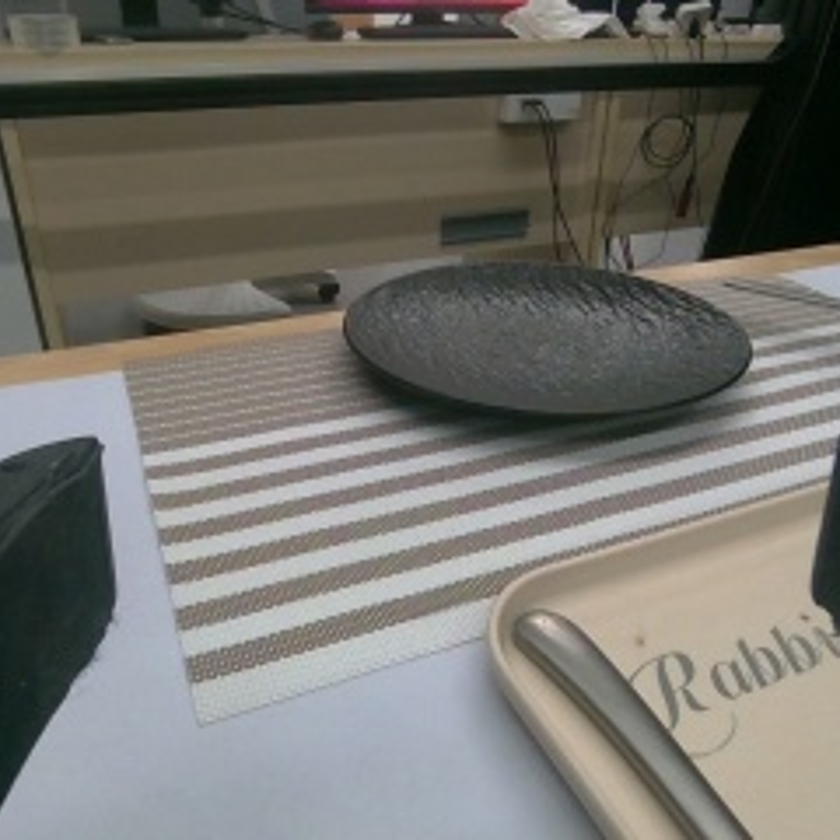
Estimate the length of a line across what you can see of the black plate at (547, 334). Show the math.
Physical size ≈ 20.1 cm
Edge pixels: (348, 341), (747, 341)
Apparent size = 747 - 348 = 399 px
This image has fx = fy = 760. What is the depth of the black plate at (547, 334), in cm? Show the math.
Distance from the camera = focal length · physical size / apparent size = 760 · 20.1 / 399 = 38.3 cm
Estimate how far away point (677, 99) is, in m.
1.654
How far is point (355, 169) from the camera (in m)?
1.470
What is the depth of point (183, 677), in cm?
21.7
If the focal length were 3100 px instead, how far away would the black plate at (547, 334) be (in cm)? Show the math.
Distance from the camera = focal length · physical size / apparent size = 3100 · 20.1 / 399 = 156.2 cm
